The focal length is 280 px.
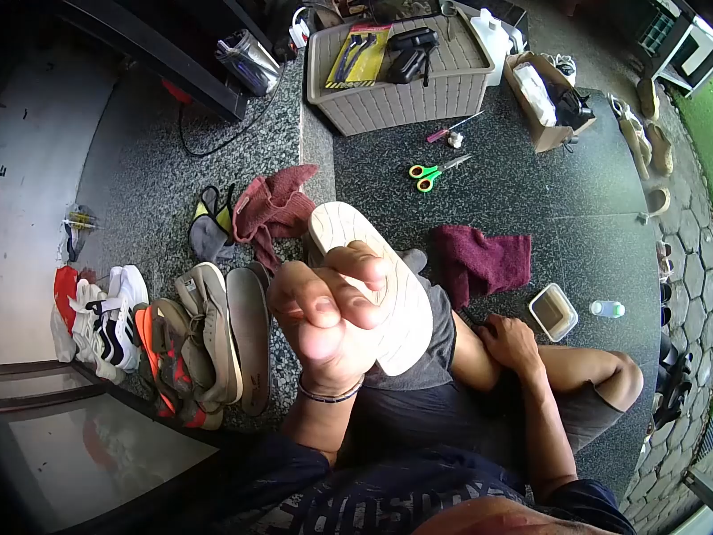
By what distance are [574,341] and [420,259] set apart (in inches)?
22.09

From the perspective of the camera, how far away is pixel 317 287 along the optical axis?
12.6cm

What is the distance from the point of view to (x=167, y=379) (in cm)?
41.7

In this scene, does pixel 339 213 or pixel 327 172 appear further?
pixel 327 172

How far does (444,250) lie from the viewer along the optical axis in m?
0.53

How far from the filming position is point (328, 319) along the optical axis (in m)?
0.12

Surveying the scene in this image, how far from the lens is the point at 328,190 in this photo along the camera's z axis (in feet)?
1.95

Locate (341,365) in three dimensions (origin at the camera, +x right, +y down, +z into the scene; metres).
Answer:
(-0.011, 0.065, 0.174)

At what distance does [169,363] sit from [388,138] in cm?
70.6

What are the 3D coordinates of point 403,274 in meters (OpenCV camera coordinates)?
(0.067, 0.009, 0.390)

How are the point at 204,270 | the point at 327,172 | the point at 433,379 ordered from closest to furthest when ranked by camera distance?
the point at 433,379 < the point at 204,270 < the point at 327,172

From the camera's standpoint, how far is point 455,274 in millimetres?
507

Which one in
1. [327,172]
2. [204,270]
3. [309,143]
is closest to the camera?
[204,270]

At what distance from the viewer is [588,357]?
0.35 metres

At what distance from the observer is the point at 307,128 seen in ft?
1.71

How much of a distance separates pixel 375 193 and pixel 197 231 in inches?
15.83

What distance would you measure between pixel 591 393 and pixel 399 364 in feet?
1.20

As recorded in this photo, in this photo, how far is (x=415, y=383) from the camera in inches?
15.29

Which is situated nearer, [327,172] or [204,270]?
[204,270]

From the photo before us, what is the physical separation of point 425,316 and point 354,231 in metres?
0.16

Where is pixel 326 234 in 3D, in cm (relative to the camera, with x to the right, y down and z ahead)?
(-4.3, -4.8, 39.4)

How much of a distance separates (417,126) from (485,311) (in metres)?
0.46
